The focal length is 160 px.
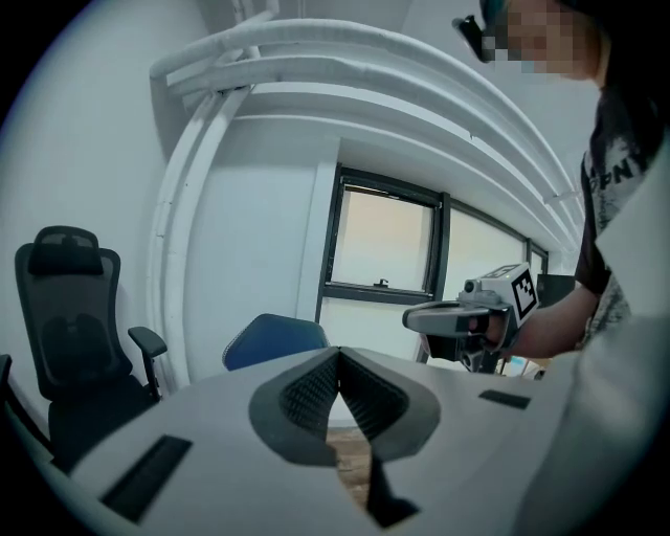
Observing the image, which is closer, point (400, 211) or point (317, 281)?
point (317, 281)

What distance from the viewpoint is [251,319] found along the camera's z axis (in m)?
0.759

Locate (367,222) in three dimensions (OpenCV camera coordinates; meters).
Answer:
(0.244, -0.341, 1.144)

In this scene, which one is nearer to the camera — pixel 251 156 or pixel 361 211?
pixel 251 156

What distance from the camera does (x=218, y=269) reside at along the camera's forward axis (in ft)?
2.429

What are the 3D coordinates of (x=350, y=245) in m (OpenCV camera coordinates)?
(0.108, -0.164, 1.142)

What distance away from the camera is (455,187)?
989mm

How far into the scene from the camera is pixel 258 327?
0.588m

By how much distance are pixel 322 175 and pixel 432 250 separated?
38.52 inches

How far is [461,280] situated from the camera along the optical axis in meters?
1.184

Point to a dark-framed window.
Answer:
(382,242)

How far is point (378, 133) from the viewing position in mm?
788

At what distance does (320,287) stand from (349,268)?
0.258 meters

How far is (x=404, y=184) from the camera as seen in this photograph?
3.583ft

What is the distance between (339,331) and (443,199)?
1337 mm

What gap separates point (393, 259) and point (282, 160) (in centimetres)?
99.7

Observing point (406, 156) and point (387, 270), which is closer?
point (406, 156)

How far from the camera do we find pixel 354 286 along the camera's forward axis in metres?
1.106
